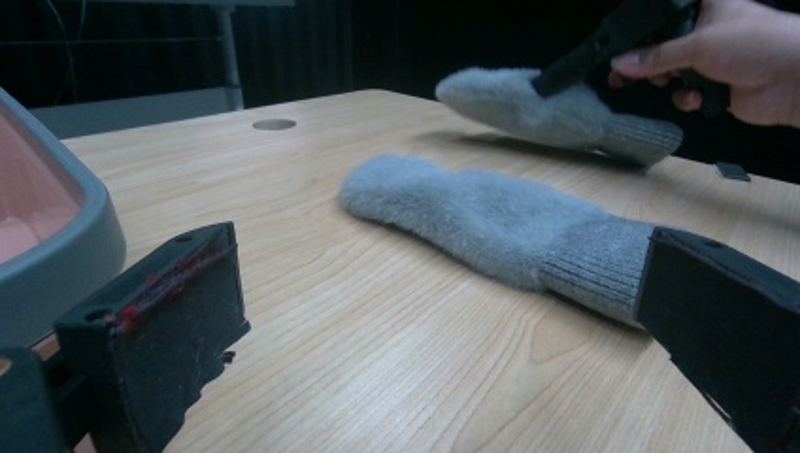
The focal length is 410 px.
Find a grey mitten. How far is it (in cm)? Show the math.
Location: (568, 119)
Endpoints: (445, 79), (676, 147)
Apparent size = √((676 − 445)² + (147 − 79)²) = 241 px
Actual size ≈ 22.1 cm
Distance from the camera = focal length × actual size ÷ apparent size = 410 × 22.1 ÷ 241 = 37.6 cm
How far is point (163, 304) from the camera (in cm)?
6.4
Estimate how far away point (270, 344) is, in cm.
17.7
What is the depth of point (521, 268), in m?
0.216
